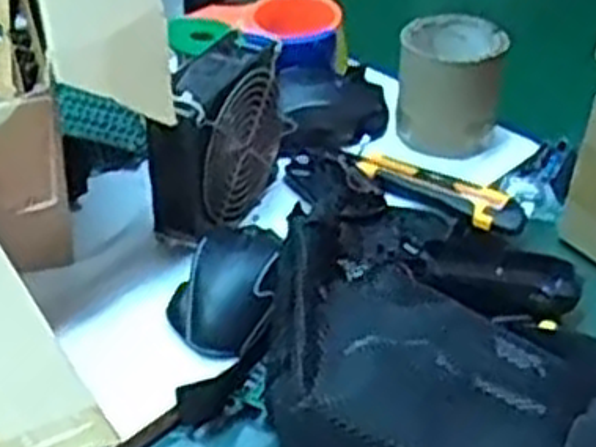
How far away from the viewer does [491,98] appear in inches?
32.75

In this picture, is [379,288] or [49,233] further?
[49,233]

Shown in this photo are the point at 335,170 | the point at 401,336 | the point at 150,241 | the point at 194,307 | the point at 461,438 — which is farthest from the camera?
the point at 335,170

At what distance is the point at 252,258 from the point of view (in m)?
0.67

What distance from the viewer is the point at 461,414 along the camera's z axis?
0.56 meters

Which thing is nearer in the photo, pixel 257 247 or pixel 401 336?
pixel 401 336

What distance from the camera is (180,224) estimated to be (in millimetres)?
734

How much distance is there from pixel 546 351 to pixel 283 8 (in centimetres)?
41.1

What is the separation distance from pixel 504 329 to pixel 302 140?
10.61 inches

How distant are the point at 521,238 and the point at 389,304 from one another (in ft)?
0.55

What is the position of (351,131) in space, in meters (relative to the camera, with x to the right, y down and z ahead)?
(0.044, -0.076, 0.864)

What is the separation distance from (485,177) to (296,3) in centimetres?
22.0

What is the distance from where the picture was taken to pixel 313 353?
56.3cm

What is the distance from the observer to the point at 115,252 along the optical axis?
2.398 ft

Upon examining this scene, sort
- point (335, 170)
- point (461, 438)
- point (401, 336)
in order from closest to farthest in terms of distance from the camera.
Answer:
1. point (461, 438)
2. point (401, 336)
3. point (335, 170)

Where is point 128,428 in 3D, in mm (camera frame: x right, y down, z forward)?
(-100, 121, 611)

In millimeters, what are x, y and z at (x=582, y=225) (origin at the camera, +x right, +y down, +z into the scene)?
(209, 2, 765)

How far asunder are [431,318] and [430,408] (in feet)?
0.24

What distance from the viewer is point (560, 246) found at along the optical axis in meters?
0.77

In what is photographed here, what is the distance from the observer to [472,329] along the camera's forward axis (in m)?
0.63

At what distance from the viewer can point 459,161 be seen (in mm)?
847

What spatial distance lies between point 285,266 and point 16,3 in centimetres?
27.2

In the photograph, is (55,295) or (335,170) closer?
(55,295)
